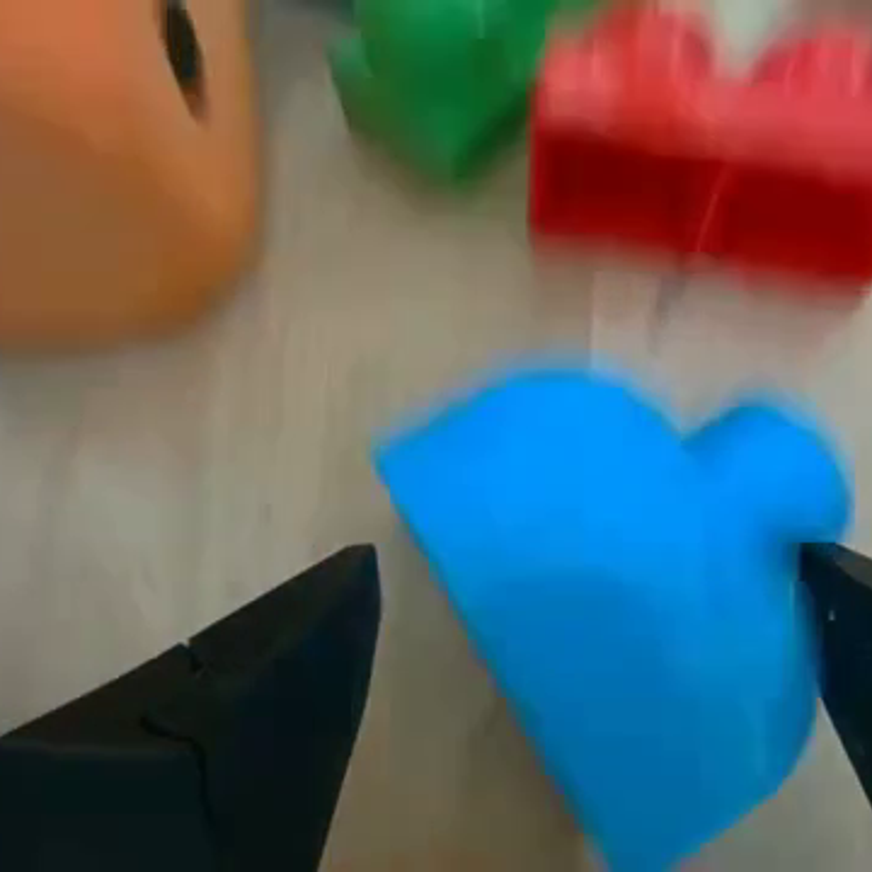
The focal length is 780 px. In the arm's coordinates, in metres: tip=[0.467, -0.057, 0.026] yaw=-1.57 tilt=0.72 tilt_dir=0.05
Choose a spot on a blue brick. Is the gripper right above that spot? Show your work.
Blue brick: pixel (628, 604)
Where the gripper would land: (585, 574)
Error right in the picture ≈ 0.004 m
Error up in the picture ≈ -0.006 m
Picture right, in the arm's axes = (cos(yaw), sin(yaw)) = (cos(-1.57), sin(-1.57)) = (0.001, -1.000)
Picture up, in the arm's axes = (-sin(yaw), cos(yaw)) = (1.000, 0.001)
Move = error right × picture right + error up × picture up = 0.004 × (0.001, -1.000) + (-0.006) × (1.000, 0.001) = (-0.006, -0.004) m
New position = tip + move = (0.467, -0.057) + (-0.006, -0.004) = (0.461, -0.061) m
Distance to move = √((-0.006)² + (-0.004)²) = 0.007 m
Lined up (within 0.02 m)? 0.007 < 0.02, so yes
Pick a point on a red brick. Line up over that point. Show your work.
Red brick: pixel (737, 158)
Where the gripper would land: (585, 574)
Error right in the picture ≈ 0.025 m
Error up in the picture ≈ 0.065 m
Picture right, in the arm's axes = (cos(yaw), sin(yaw)) = (cos(-1.57), sin(-1.57)) = (0.001, -1.000)
Picture up, in the arm's axes = (-sin(yaw), cos(yaw)) = (1.000, 0.001)
Move = error right × picture right + error up × picture up = 0.025 × (0.001, -1.000) + 0.065 × (1.000, 0.001) = (0.065, -0.025) m
New position = tip + move = (0.467, -0.057) + (0.065, -0.025) = (0.532, -0.082) m
Distance to move = √(0.065² + (-0.025)²) = 0.070 m
Lined up before moving (within 0.02 m)? 0.070 ≥ 0.02, so no
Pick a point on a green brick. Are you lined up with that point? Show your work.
Green brick: pixel (446, 88)
Where the gripper would land: (585, 574)
Error right in the picture ≈ -0.022 m
Error up in the picture ≈ 0.083 m
Picture right, in the arm's axes = (cos(yaw), sin(yaw)) = (cos(-1.57), sin(-1.57)) = (0.001, -1.000)
Picture up, in the arm's axes = (-sin(yaw), cos(yaw)) = (1.000, 0.001)
Move = error right × picture right + error up × picture up = -0.022 × (0.001, -1.000) + 0.083 × (1.000, 0.001) = (0.083, 0.022) m
New position = tip + move = (0.467, -0.057) + (0.083, 0.022) = (0.550, -0.035) m
Distance to move = √(0.083² + 0.022²) = 0.086 m
Lined up (within 0.02 m)? 0.086 ≥ 0.02, so no
